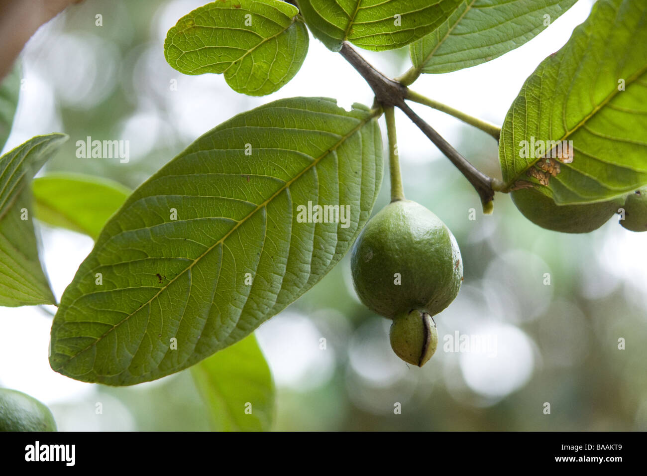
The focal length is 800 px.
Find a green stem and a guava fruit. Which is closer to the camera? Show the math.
Green stem: pixel (393, 157), depth ≈ 21.9 cm
Guava fruit: pixel (407, 274), depth ≈ 19.7 cm
Compare the depths: 19.7 < 21.9
Answer: guava fruit
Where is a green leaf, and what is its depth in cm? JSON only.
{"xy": [218, 240], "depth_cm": 20.1}
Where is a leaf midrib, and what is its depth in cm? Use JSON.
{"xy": [231, 232], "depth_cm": 20.2}
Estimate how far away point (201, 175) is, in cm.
20.1
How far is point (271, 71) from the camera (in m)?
0.215
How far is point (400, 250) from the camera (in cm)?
19.7
